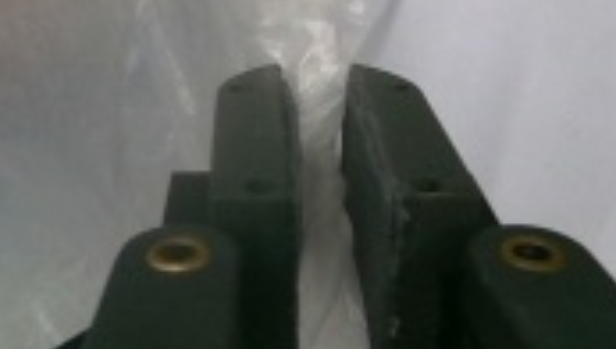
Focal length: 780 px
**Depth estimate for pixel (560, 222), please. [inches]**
7.4in

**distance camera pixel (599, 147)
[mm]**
198mm

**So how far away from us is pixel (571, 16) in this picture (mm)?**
218mm

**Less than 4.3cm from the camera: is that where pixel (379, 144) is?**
no

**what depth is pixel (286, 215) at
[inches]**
3.1in

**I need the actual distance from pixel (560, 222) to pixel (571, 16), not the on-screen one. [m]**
0.065m

